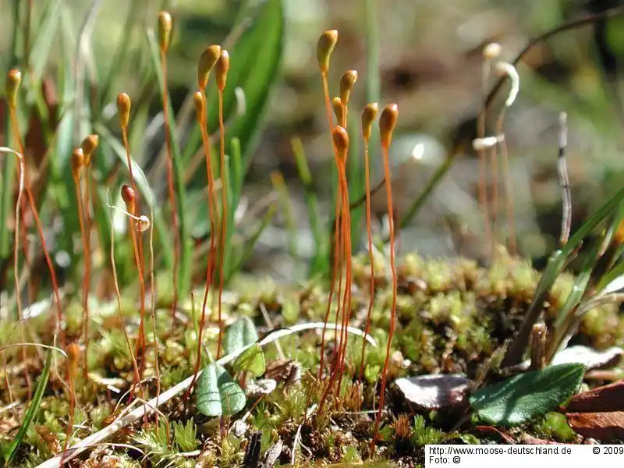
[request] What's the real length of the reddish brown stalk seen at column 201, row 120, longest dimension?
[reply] Roughly 19 millimeters.
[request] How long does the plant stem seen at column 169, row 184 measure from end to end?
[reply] Roughly 19 millimeters.
